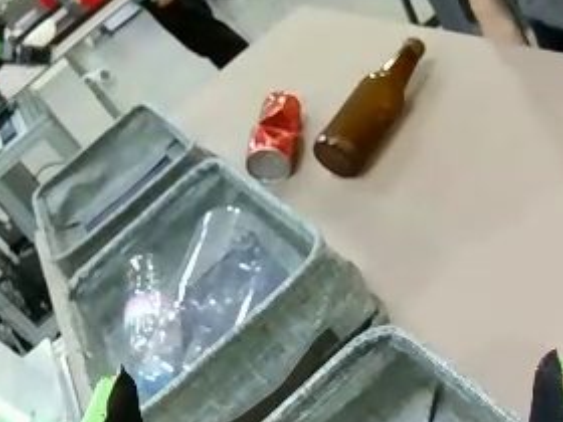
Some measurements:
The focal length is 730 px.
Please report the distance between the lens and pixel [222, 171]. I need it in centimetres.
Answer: 72
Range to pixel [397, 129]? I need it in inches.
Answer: 30
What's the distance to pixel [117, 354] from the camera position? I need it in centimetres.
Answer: 69
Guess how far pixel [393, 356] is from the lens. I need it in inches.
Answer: 18
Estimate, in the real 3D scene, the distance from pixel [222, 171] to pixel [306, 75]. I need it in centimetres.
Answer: 31
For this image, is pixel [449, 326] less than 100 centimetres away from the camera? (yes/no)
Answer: Yes
